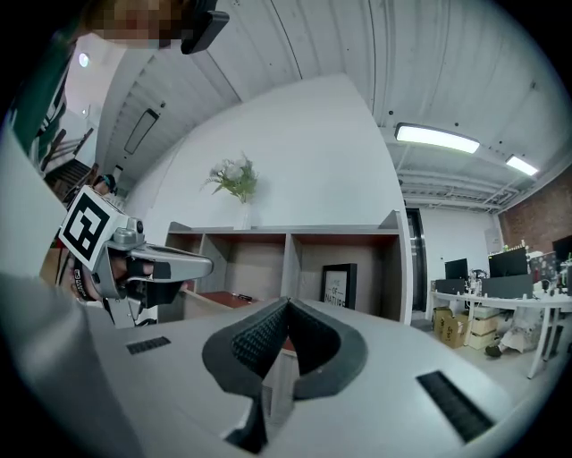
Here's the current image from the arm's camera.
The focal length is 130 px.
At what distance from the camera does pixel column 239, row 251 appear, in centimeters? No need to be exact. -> 54 cm
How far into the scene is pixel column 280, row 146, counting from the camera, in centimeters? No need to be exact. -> 66 cm
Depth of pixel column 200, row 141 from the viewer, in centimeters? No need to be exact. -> 115 cm
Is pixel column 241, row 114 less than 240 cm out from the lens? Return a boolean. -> true
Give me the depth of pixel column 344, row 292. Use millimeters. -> 259 mm
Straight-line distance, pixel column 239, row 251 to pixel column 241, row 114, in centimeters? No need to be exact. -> 129 cm
